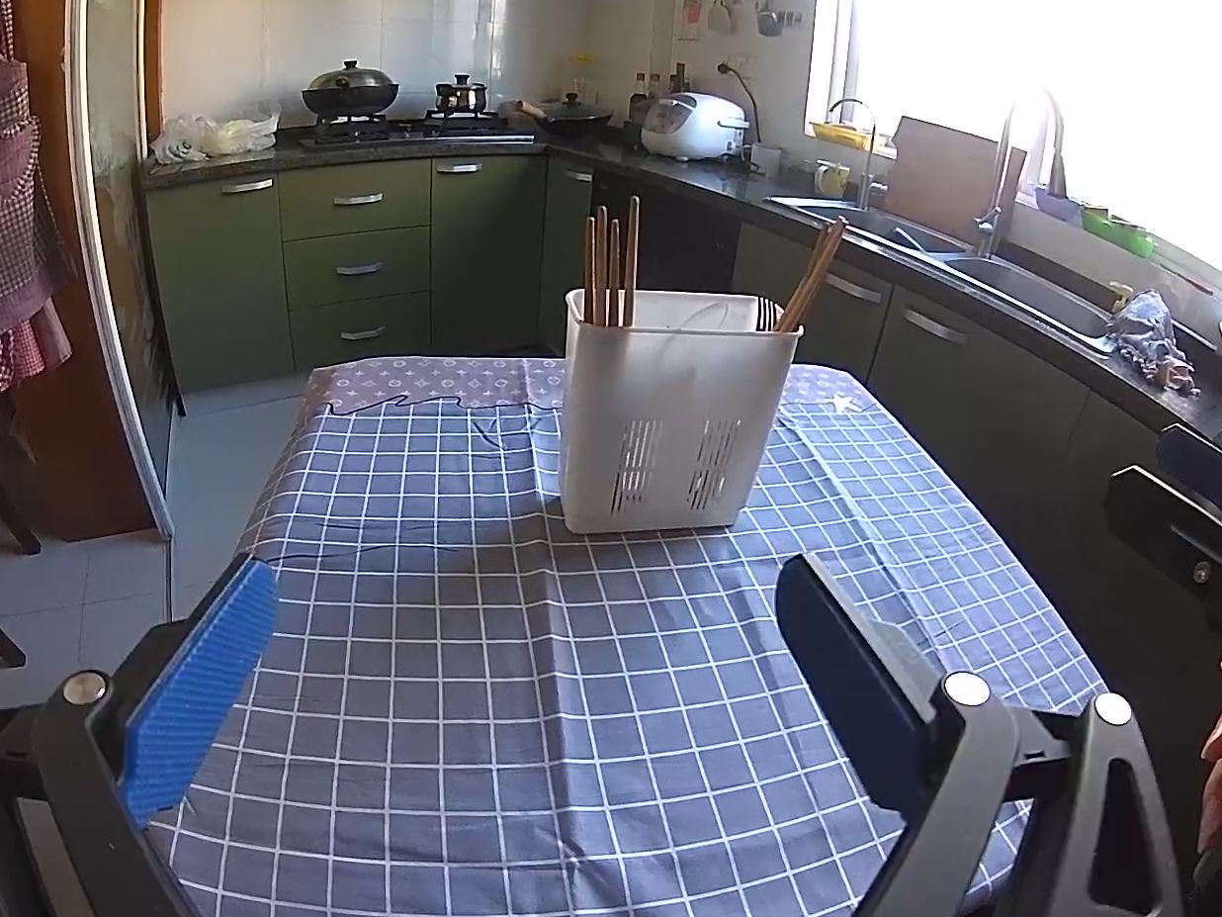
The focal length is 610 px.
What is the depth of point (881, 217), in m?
1.25
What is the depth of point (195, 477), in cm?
152.2
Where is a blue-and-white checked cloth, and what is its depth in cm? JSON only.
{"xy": [510, 751], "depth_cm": 26.8}
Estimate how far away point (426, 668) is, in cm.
31.1
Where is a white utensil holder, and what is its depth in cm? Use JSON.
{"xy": [669, 403], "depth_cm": 36.1}
